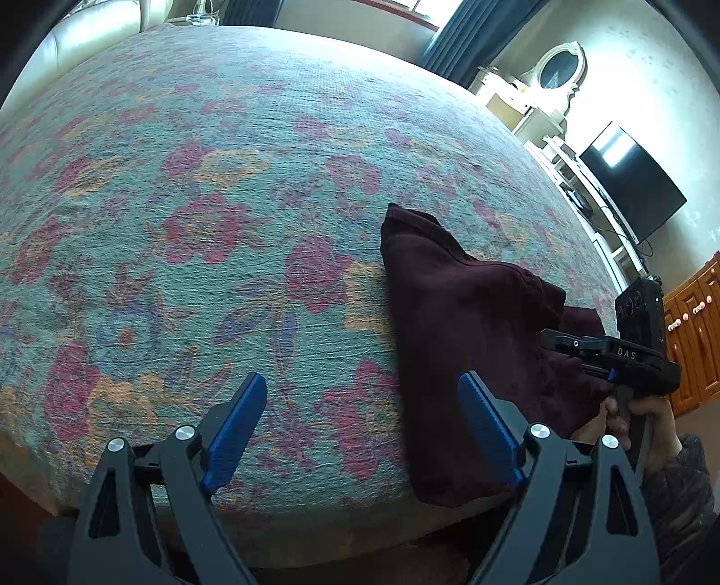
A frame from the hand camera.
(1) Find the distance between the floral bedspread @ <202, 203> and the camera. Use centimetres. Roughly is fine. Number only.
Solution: 18
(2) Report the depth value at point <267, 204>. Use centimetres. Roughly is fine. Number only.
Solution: 20
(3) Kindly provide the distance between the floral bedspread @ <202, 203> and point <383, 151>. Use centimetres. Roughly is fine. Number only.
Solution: 23
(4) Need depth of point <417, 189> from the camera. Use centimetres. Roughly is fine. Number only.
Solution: 29
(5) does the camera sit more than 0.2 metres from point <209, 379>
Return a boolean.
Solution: False
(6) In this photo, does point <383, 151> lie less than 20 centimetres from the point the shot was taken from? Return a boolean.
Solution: False
